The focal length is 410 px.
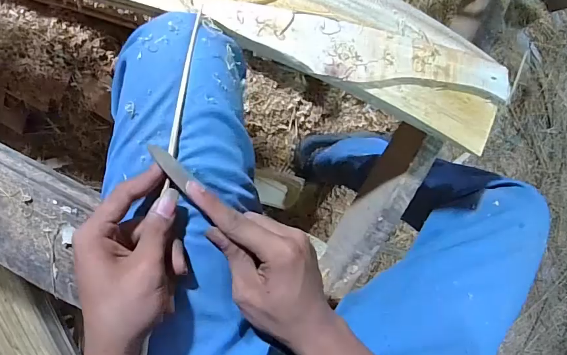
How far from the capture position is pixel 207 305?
1.031 feet

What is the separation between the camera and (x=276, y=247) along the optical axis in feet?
0.99

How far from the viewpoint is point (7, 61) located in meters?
0.72

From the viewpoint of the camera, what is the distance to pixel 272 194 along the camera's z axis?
90.6cm

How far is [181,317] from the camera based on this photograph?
311 millimetres

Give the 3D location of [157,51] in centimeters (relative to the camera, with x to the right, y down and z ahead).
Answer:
(-10.1, -10.8, 31.9)

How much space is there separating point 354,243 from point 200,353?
0.966 feet

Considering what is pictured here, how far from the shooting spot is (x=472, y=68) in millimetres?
412

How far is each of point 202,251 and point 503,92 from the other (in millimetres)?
377

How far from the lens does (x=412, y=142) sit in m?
0.53

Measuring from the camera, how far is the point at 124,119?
0.33 metres

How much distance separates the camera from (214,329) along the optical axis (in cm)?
31.7

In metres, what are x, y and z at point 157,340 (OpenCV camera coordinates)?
(-0.103, 0.138, 0.312)

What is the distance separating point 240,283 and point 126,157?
14.0cm

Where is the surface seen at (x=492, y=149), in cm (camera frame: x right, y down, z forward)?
(59.8, -9.1, 103.5)

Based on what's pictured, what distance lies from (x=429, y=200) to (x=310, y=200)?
34.7 cm
